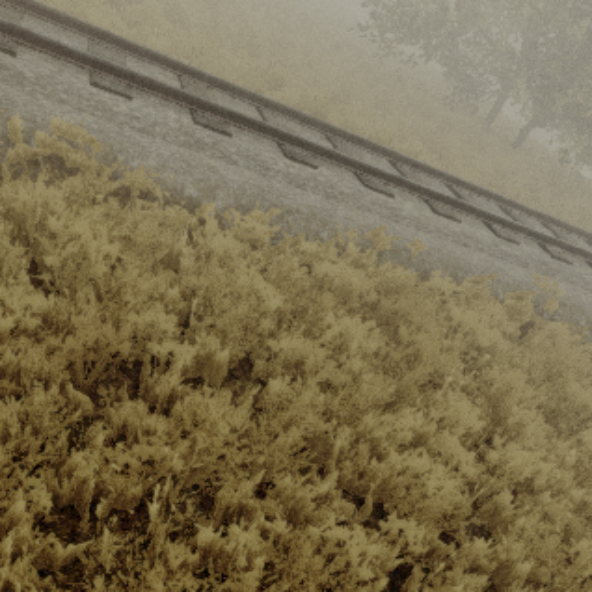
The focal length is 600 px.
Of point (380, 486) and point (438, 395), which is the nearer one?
point (380, 486)

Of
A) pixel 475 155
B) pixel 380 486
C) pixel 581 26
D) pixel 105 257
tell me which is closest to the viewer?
pixel 380 486

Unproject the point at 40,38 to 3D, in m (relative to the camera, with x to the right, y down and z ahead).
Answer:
(-3.15, -3.06, 7.78)

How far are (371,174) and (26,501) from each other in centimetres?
803

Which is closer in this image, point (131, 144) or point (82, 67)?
point (131, 144)

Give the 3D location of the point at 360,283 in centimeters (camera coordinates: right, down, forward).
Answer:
(70, -8, 682)

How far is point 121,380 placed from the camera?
458 cm

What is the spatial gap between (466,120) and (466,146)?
563 centimetres

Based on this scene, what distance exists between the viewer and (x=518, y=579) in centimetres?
435

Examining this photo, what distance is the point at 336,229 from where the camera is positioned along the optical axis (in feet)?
26.8

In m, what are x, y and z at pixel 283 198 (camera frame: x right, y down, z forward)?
(-0.18, -1.19, 8.10)

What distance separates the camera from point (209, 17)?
16.6 meters

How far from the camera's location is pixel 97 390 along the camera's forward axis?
432 centimetres

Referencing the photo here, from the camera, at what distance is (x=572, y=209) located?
1841 centimetres

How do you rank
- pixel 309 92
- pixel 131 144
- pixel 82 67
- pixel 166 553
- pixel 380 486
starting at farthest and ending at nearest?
pixel 309 92
pixel 82 67
pixel 131 144
pixel 380 486
pixel 166 553

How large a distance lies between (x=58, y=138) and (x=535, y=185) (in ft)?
54.2

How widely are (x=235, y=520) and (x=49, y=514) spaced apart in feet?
3.77

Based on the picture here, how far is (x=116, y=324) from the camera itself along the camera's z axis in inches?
187

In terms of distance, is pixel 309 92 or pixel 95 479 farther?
pixel 309 92

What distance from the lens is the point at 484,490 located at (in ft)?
17.7

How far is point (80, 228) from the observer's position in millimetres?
4923

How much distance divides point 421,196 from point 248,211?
4012 millimetres

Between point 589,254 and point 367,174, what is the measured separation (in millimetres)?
5196
